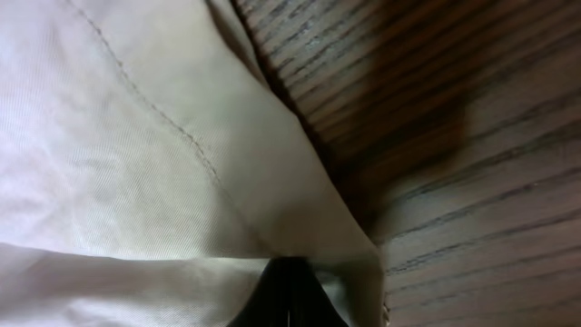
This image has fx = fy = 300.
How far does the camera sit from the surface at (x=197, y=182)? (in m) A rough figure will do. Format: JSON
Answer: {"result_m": 0.08}
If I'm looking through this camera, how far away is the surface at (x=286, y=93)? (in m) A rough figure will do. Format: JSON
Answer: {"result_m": 0.07}
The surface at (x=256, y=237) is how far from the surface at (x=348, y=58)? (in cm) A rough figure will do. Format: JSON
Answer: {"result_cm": 6}
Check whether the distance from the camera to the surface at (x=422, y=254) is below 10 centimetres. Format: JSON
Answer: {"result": true}
